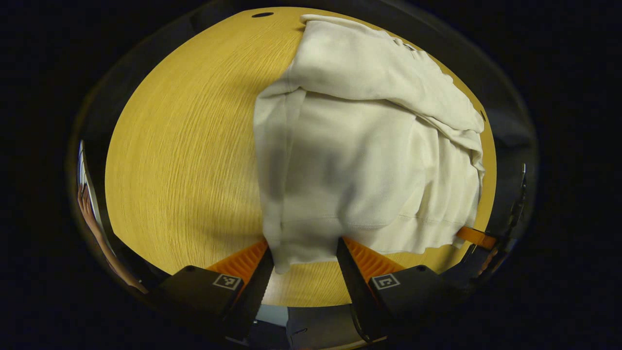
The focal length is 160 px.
In this picture, how far from the camera is point (204,96)? In centimetres, please. Tell me briefly.
=> Looks like 13.1 centimeters.
Depth reading at point (217,275)? In centimetres, please. Tell me briefly.
=> 6.5 centimeters from the camera.
Depth to point (424,125), please. In centimetres, please. Tell me briefly.
=> Point (424,125) sits about 15.2 centimeters away.
dist point (194,163) to point (424,125)? In centimetres, please. Tell me briefly.
=> About 28.7 centimeters apart.
Quick one: depth of point (201,172)? In centimetres, please. Tell me briefly.
=> It's 14.4 centimeters away.
Tell me how far into the scene point (194,163) sits, measured from the camera. In centimetres, please. Tell me briefly.
=> Its depth is about 14.1 centimeters.
Need depth of point (220,136) from the camera. In centimetres, please. Tell me briefly.
=> Maybe 14.3 centimeters.
